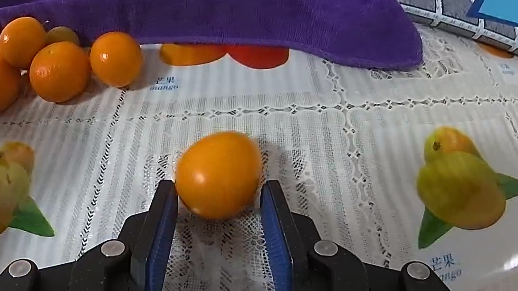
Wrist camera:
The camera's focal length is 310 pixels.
In reality, the oval orange fruit at pixel <217, 177> is three centimetres wide.
